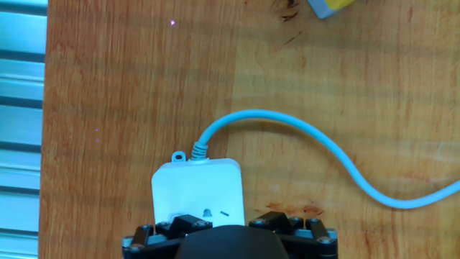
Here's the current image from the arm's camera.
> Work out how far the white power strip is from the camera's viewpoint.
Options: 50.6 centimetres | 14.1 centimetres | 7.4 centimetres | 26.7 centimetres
26.7 centimetres
